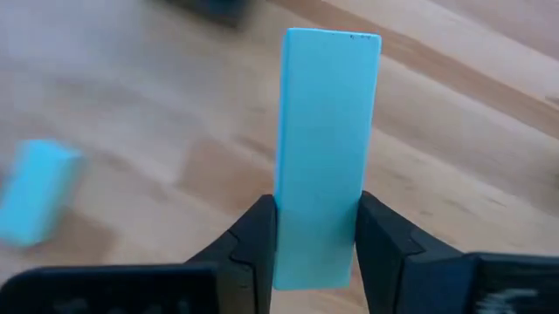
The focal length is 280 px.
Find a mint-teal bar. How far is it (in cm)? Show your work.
Position in the image: (330, 58)
Endpoints: (312, 288), (333, 32)
Size in the image = sqrt((333 - 312)^2 + (288 - 32)^2) = 257 px
Real size ≈ 8.8 cm
Distance from the camera = focal length * real size / size in the image = 280 * 8.8 / 257 = 9.6 cm
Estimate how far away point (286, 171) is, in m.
0.09
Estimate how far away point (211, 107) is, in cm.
18.7
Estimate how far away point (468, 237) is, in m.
0.18
